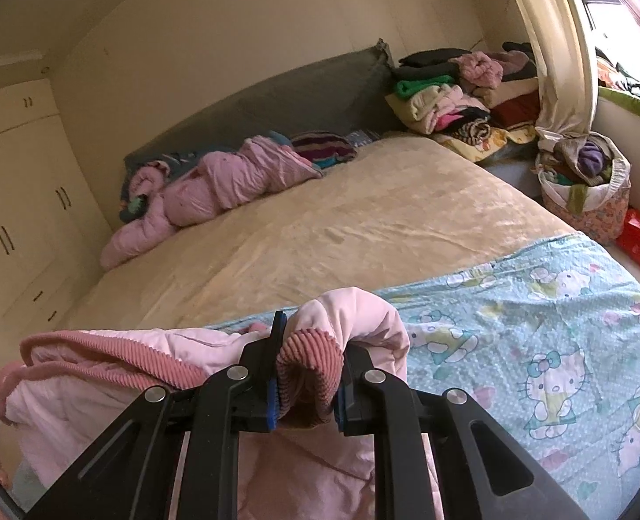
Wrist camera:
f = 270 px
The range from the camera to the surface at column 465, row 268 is 0.42 meters.
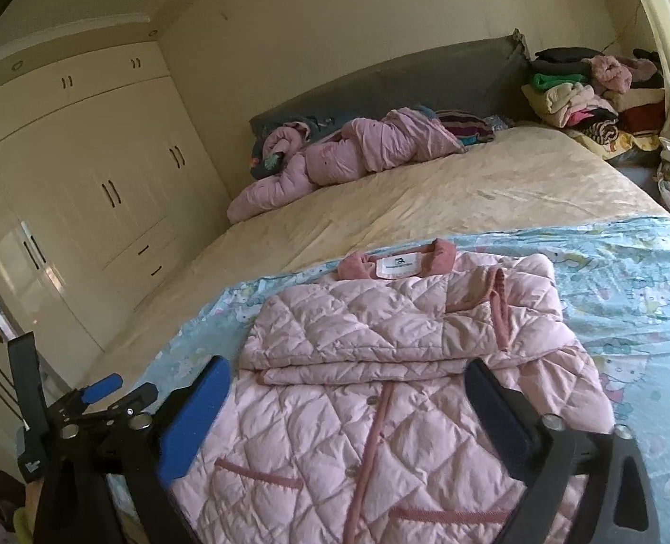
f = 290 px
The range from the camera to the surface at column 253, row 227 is 1.46 meters.
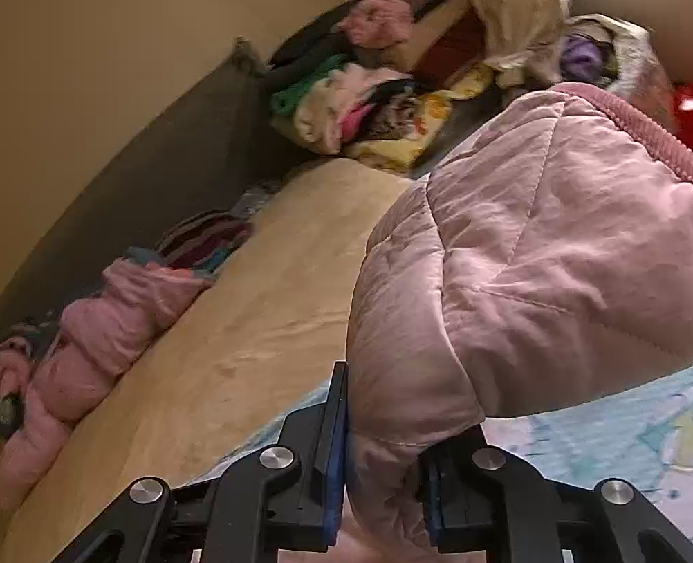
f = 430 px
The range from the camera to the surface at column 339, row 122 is 1.38 meters.
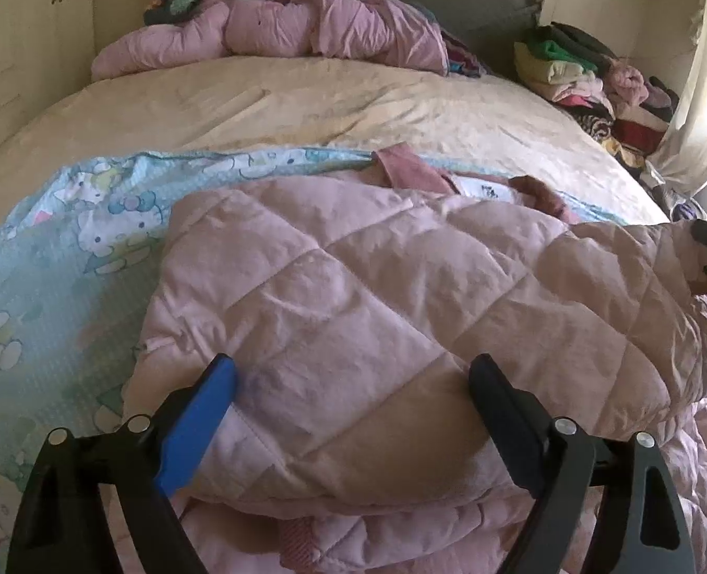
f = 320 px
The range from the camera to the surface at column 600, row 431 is 0.09 meters.
